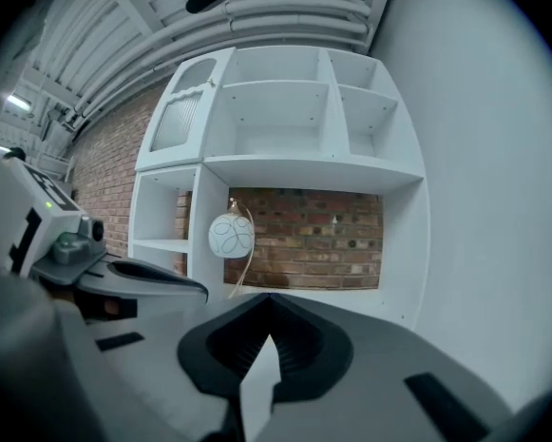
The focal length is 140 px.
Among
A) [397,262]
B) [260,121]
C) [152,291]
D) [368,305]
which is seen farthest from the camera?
[260,121]

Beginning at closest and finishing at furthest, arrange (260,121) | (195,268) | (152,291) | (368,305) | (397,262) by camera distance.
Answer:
(152,291)
(195,268)
(397,262)
(368,305)
(260,121)

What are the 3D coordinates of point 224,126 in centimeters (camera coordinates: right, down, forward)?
(-19.7, -36.7, 48.3)

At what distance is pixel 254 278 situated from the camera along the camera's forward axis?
640mm

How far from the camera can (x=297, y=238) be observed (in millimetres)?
642

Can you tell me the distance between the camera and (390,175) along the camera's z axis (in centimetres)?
36.8

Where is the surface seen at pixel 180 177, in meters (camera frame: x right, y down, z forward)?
(-0.332, -0.155, 0.437)

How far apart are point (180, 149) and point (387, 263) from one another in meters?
0.871

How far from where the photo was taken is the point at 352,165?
0.354 m

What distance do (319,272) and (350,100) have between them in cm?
72.8

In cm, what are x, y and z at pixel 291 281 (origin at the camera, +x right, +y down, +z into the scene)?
(7.1, 28.0, 62.8)

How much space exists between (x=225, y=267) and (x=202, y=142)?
54.3 cm

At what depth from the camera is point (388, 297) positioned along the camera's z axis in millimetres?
460

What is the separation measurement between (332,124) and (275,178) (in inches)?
10.57

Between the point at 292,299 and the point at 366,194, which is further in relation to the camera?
the point at 366,194

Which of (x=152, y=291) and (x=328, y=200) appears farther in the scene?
(x=328, y=200)

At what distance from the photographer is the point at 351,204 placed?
63.7 cm

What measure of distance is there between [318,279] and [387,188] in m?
0.486

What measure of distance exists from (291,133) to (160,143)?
0.548 meters

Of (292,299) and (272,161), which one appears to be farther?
(272,161)

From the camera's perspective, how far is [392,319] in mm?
397

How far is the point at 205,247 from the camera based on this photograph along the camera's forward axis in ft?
1.389

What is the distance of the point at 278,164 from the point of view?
39.0 cm
